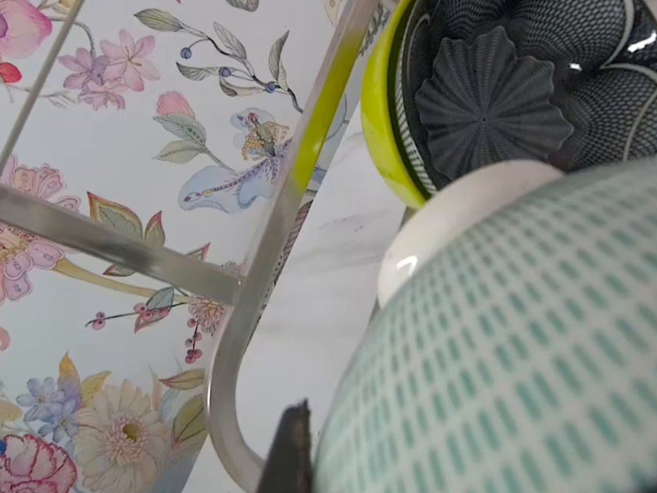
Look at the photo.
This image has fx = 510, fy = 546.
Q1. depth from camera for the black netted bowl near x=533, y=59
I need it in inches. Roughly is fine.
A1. 9 in.

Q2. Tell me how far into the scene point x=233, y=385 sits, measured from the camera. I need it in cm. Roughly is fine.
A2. 23 cm.

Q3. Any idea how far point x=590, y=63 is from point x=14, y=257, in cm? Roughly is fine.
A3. 58 cm.

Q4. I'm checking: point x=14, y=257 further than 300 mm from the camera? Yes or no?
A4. Yes.

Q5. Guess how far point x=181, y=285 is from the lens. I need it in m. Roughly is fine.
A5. 0.22 m.

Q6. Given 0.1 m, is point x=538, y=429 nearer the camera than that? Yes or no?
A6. Yes.

